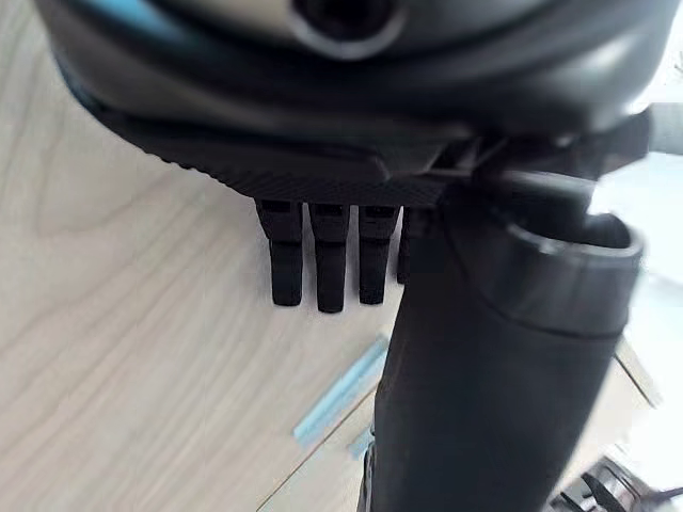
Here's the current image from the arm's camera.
Looking through the camera, the spot at (404, 345) is about 6.4 centimeters away.
The estimated distance from the spot at (402, 62) to the spot at (417, 470) is 7.1 centimeters.
Along the camera's viewing axis, the spot at (402, 62) is 4.2 centimeters out.
The Euclidean distance from the spot at (527, 440) to the spot at (404, 345) measures 2.5 centimeters.
